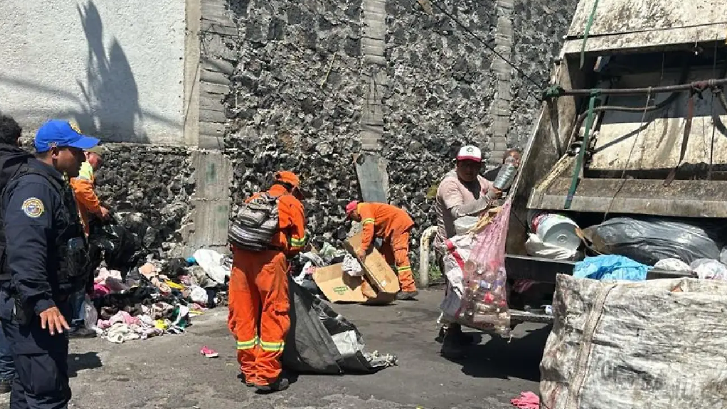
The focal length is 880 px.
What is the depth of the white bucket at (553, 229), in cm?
570.7
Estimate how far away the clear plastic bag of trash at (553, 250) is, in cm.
569.9
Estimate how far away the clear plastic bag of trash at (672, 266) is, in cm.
487.9
